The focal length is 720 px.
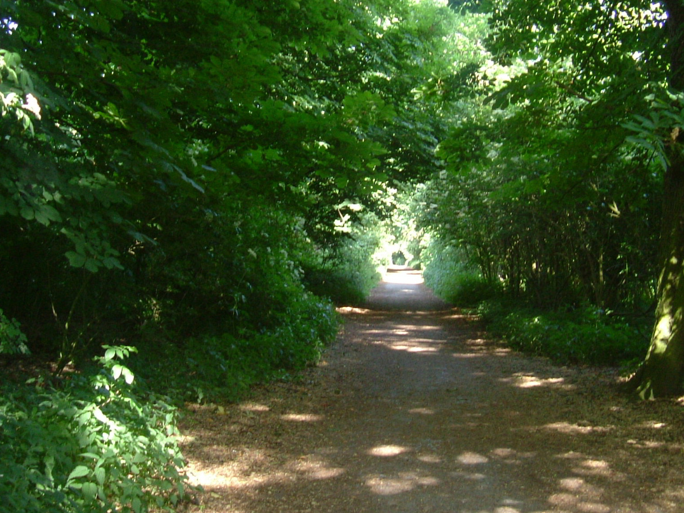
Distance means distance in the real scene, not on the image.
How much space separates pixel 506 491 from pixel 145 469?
9.13ft

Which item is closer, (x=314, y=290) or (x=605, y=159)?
(x=605, y=159)

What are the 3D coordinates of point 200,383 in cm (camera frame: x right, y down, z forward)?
(-171, 154, 881)

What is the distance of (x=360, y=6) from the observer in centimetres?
1202

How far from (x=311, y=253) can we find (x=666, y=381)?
12.2 m

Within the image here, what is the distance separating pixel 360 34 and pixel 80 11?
5.20 meters

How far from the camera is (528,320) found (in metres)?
15.3

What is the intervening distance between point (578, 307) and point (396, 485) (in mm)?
11272

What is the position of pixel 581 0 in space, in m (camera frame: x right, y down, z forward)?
(3.34, -3.57, 9.91)

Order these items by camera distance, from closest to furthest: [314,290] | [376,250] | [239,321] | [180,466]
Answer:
1. [180,466]
2. [239,321]
3. [314,290]
4. [376,250]

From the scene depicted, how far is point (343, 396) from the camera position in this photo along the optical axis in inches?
382

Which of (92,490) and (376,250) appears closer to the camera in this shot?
(92,490)

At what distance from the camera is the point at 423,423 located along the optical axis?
8.06 meters

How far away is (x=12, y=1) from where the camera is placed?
511 centimetres

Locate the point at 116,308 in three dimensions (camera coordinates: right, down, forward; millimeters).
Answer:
(-2843, 661, 9266)

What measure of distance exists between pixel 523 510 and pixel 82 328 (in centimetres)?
507

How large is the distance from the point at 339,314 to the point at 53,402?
15.9m

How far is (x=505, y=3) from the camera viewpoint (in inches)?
442

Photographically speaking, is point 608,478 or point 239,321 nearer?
point 608,478

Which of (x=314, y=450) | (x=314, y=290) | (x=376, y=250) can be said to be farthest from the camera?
(x=376, y=250)

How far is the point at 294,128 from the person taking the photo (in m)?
7.51

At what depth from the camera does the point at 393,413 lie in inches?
339

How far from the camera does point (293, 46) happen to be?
10156mm
